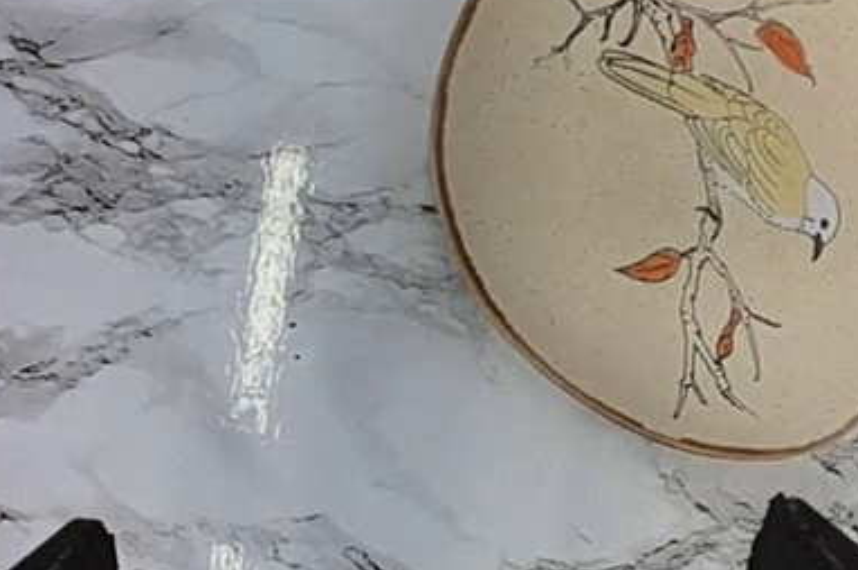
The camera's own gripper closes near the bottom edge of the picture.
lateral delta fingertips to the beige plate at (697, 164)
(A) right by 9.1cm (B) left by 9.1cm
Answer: A
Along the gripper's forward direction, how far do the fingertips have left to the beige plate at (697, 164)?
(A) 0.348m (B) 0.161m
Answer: B
